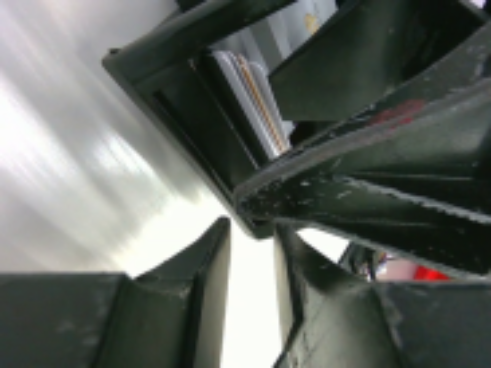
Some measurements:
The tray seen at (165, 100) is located 3 in from the end effector's fingertips.
